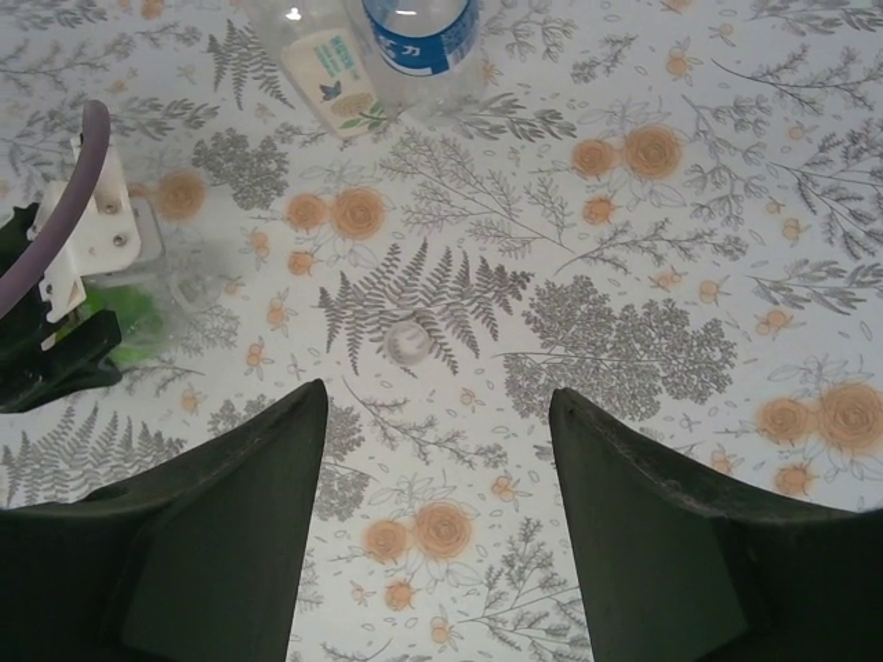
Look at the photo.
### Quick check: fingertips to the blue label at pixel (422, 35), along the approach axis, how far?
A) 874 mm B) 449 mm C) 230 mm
C) 230 mm

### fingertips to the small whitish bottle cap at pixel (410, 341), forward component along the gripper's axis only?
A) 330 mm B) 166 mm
B) 166 mm

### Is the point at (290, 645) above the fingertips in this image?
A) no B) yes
A) no

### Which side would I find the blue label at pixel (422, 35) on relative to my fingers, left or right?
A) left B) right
A) left

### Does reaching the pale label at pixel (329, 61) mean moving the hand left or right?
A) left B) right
A) left

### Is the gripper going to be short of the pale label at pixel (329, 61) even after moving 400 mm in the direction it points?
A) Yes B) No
B) No

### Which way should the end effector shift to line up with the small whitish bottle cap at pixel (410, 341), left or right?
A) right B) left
B) left

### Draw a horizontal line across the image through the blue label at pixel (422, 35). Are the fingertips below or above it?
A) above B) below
B) below

